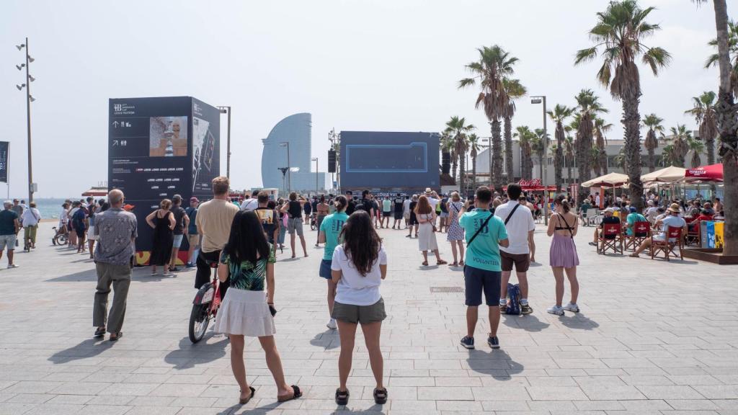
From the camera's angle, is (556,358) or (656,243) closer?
(556,358)

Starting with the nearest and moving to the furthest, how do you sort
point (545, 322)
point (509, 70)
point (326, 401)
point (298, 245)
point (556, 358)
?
point (326, 401)
point (556, 358)
point (545, 322)
point (298, 245)
point (509, 70)

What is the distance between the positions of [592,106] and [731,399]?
3795cm

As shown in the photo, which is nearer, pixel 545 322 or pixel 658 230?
pixel 545 322

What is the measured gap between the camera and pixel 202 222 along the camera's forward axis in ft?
19.9

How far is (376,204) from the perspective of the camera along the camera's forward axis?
21281mm

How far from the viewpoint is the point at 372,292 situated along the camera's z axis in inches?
154

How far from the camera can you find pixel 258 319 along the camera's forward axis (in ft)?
12.8

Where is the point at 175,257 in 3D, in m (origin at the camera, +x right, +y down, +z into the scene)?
(-4.35, 1.12, 11.37)

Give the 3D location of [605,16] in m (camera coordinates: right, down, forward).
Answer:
(9.67, -7.81, 20.67)

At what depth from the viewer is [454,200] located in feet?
39.6

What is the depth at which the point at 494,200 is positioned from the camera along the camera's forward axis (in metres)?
16.4

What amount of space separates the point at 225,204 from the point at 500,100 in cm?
2691

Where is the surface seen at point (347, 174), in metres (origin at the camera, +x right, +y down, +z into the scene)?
(-2.08, -3.11, 47.97)

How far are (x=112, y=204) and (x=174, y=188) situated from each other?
6.21 meters

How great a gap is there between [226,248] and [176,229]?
305 inches

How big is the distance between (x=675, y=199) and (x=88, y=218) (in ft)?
86.5

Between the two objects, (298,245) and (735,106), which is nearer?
(735,106)

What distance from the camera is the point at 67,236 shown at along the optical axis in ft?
64.0

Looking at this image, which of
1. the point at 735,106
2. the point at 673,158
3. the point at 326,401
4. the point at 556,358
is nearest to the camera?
the point at 326,401

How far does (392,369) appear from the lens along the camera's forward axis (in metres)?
4.70

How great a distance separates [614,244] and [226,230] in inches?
429

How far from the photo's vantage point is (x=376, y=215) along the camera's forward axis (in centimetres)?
2236
